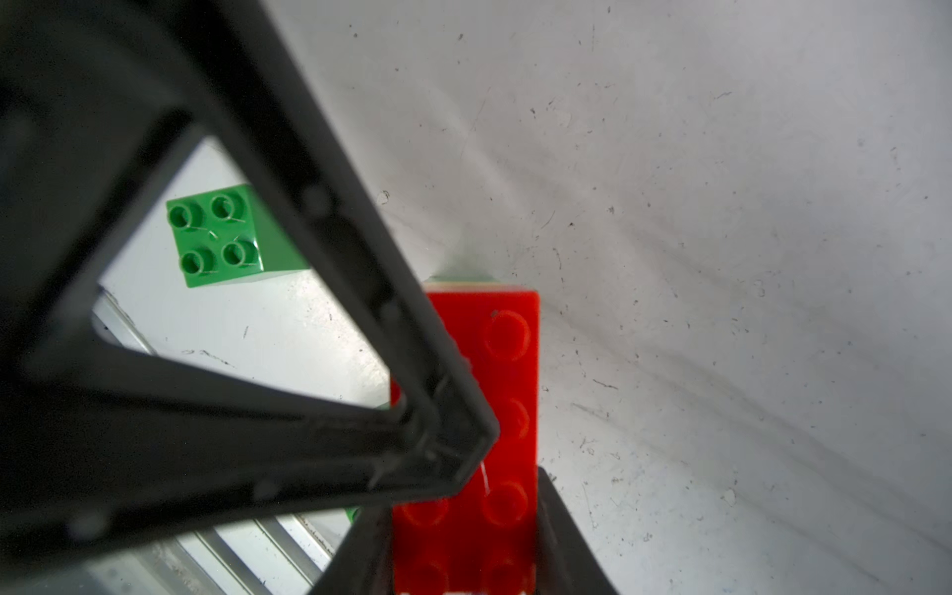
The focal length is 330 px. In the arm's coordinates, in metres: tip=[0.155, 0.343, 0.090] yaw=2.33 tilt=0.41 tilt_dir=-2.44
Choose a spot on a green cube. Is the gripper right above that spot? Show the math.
Green cube: at (233, 242)
Spot straight below the gripper: (466, 488)
Error right in the image ~ -0.085 m
Error up in the image ~ 0.069 m
Image right, in the arm's axes = (cos(yaw), sin(yaw)) = (cos(2.33), sin(2.33)) = (-0.688, 0.725)
Image up, in the arm's axes = (-sin(yaw), cos(yaw)) = (-0.725, -0.688)
Move = error right * image right + error up * image up = -0.085 * (-0.688, 0.725) + 0.069 * (-0.725, -0.688) = (0.008, -0.109) m
Target = tip + move = (0.155, 0.343) + (0.008, -0.109) = (0.163, 0.234) m
Length of the move = sqrt(0.008**2 + (-0.109)**2) = 0.109 m
Lined up (within 0.02 m)? 0.109 >= 0.02, so no
